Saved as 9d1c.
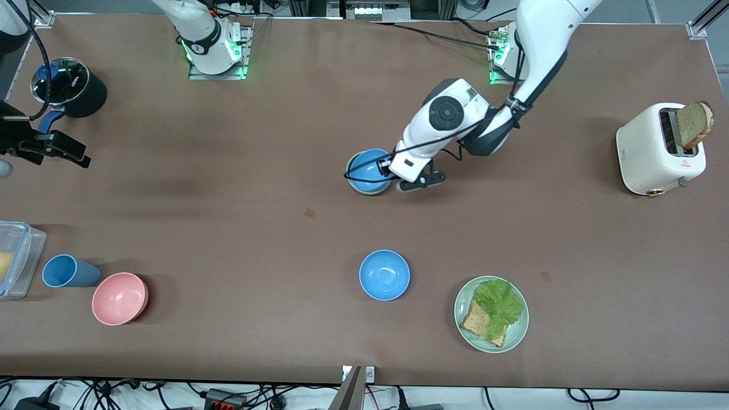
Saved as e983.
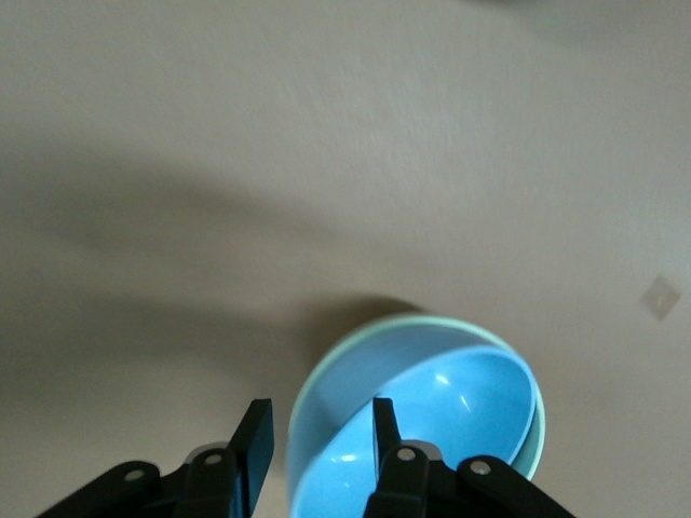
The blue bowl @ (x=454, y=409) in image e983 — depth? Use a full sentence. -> The blue bowl @ (x=454, y=409) in image e983 has a depth from the camera of 10.0 inches.
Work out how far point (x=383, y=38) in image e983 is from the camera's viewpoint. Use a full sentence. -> The photo places point (x=383, y=38) in image e983 at a depth of 8.4 inches.
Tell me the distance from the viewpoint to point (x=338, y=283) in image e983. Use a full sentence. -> Looking through the camera, point (x=338, y=283) in image e983 is about 9.6 inches away.
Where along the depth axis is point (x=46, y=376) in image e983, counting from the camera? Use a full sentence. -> Point (x=46, y=376) in image e983 sits 8.9 inches from the camera.
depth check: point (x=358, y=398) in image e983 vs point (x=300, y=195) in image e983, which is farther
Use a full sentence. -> Of point (x=358, y=398) in image e983 and point (x=300, y=195) in image e983, the one sitting further away is point (x=300, y=195) in image e983.
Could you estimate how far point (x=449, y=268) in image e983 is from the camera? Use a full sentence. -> Seen from the camera, point (x=449, y=268) in image e983 lies at a depth of 10.0 inches.
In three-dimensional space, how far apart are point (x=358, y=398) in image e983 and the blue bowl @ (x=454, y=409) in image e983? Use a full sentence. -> The vector from point (x=358, y=398) in image e983 to the blue bowl @ (x=454, y=409) in image e983 has a length of 4.1 inches.
